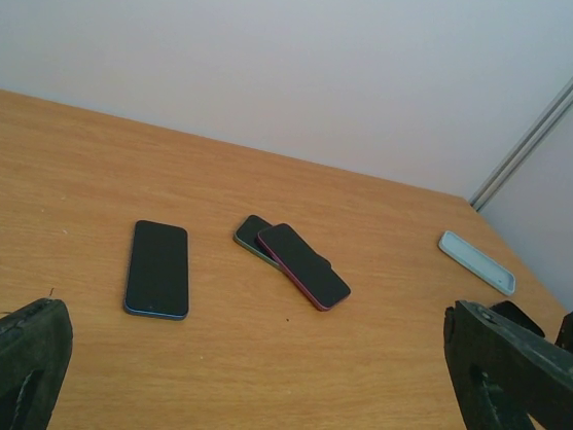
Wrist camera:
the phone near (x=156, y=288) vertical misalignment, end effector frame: 23.8 cm down
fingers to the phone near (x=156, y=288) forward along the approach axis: 28.4 cm
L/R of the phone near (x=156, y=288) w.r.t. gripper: Left
